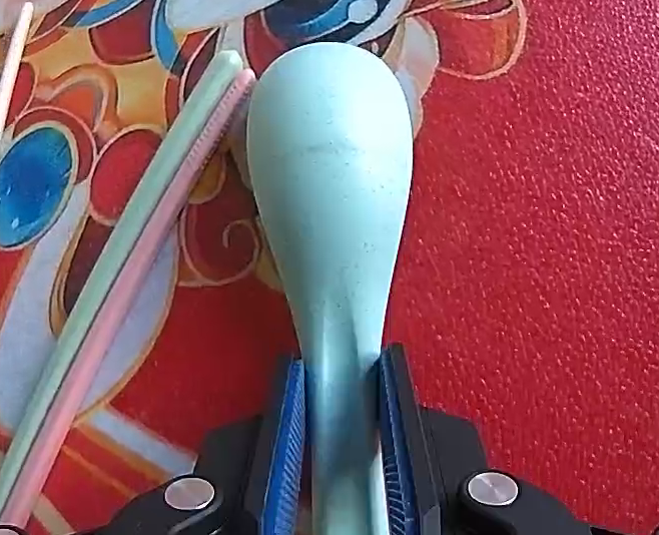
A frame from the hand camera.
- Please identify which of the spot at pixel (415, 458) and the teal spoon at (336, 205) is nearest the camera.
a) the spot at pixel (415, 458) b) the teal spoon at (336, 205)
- a)
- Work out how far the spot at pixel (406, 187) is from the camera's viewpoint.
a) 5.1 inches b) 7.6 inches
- a)
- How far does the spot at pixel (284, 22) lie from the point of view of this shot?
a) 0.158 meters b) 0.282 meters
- a)
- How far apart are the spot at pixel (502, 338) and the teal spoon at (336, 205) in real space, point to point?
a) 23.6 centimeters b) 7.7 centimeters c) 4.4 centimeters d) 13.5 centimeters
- c)
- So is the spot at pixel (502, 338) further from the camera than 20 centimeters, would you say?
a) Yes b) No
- b)
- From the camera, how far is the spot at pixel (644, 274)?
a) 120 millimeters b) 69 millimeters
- a)
